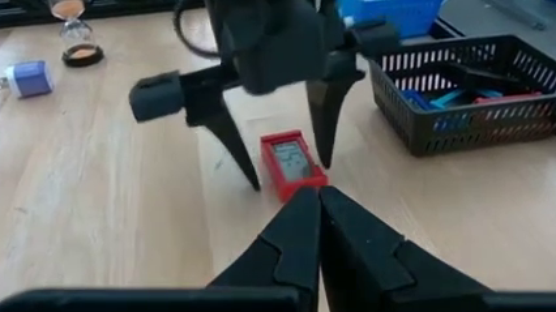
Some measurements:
[request] So how far away from us is the spot at pixel (152, 11) in this picture (cm)? Just the number.
[reply] 61.2
[request] So how far away from us is the spot at pixel (43, 278) in this picture (cm)? Just the number.
[reply] 26.2
[request] So how far away from us is the spot at pixel (197, 247) in this picture (cm)? Just the number.
[reply] 27.9
[request] So how far away from us is the spot at pixel (73, 71) in this picture (cm)? Just the number.
[reply] 47.5
[request] So how far away from us is the spot at pixel (510, 162) in this picture (cm)? Just the number.
[reply] 33.5
[request] So how far away from us is the spot at pixel (67, 186) in this picture (cm)? Just the number.
[reply] 32.6
[request] Guess how far the spot at pixel (420, 261) is from the lens. Give it in cm. Just the number.
[reply] 6.7
[request] Find the real distance, not the image one, between the spot at pixel (73, 71) and the spot at pixel (420, 261). Give it in cm. Just the number.
[reply] 49.4
